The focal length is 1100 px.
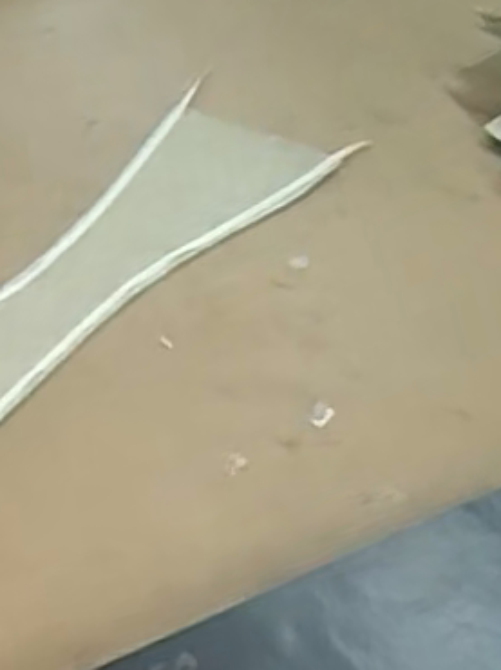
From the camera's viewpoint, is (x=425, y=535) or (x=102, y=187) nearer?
(x=425, y=535)

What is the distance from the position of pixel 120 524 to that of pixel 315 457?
58 millimetres

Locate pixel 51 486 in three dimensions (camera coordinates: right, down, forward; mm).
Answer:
(-55, 42, 314)

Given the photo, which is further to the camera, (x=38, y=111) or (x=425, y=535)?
(x=38, y=111)

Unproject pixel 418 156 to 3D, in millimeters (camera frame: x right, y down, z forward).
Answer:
(58, -62, 379)

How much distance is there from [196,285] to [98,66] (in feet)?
0.367

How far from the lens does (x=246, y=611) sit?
271 mm

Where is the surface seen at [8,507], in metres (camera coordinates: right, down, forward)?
(-0.067, 0.047, 0.310)

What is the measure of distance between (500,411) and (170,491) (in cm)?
9.9

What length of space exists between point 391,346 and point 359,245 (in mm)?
40

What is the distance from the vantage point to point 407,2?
0.416 m

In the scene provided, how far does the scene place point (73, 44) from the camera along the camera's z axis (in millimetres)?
421

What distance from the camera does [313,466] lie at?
317mm

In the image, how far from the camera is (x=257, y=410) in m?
0.325

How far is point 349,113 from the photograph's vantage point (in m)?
0.386

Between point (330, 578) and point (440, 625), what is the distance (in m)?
0.028

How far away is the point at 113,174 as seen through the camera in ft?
1.241

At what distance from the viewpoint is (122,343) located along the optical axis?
341 millimetres

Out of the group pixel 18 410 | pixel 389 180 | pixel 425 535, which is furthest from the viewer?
pixel 389 180

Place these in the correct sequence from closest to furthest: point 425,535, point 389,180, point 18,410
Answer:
point 425,535, point 18,410, point 389,180

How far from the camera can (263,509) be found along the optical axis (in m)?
0.309

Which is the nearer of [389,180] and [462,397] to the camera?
[462,397]

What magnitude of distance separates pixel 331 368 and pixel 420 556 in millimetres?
73
